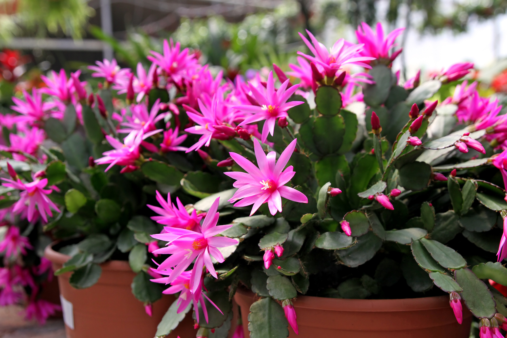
Work out how far the pot rim seen at (366, 303) is from the camera's viewpoint.
A. 27.6 centimeters
B. 6.0 centimeters
C. 12.9 centimeters
Answer: A. 27.6 centimeters
Estimate how far from the lens the white label tag is.
A. 13.0 centimeters
B. 22.8 centimeters
C. 39.7 centimeters
Answer: C. 39.7 centimeters
Is distance camera to the pink flower seen at (194, 248) smaller than 50 centimeters?
A. Yes
B. No
Answer: A. Yes
